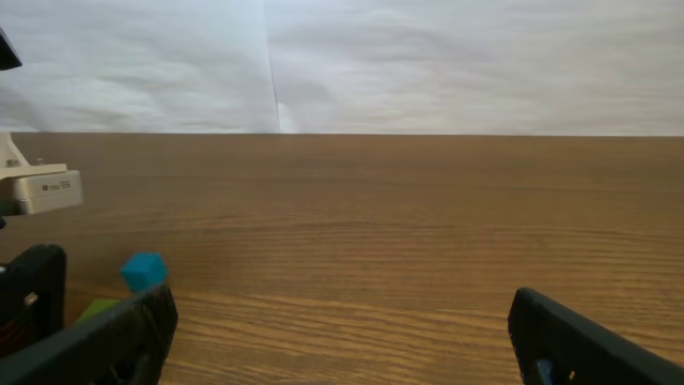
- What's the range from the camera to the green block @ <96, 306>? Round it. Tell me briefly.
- That's 32 centimetres.
